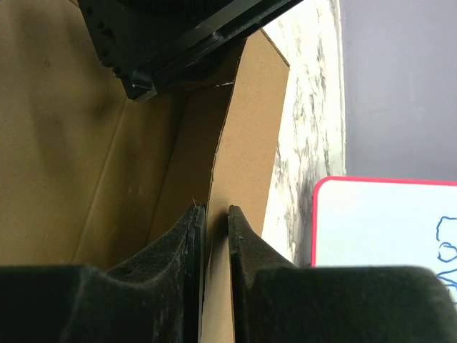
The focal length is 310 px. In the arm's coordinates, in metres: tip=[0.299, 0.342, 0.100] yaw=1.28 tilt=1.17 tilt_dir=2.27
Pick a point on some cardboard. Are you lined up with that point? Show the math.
Cardboard: pixel (68, 169)
Where the gripper would land if lowered vertically: (130, 205)
Error right in the image ≈ -0.038 m
Error up in the image ≈ 0.021 m
Image right, in the arm's axes = (cos(yaw), sin(yaw)) = (cos(1.28), sin(1.28)) = (0.287, 0.958)
Image up, in the arm's axes = (-sin(yaw), cos(yaw)) = (-0.958, 0.287)
Move = error right × image right + error up × image up = -0.038 × (0.287, 0.958) + 0.021 × (-0.958, 0.287) = (-0.031, -0.030) m
New position = tip + move = (0.299, 0.342) + (-0.031, -0.030) = (0.268, 0.312) m
Length of the move = √((-0.031)² + (-0.030)²) = 0.043 m
Lined up (within 0.02 m)? 0.043 ≥ 0.02, so no
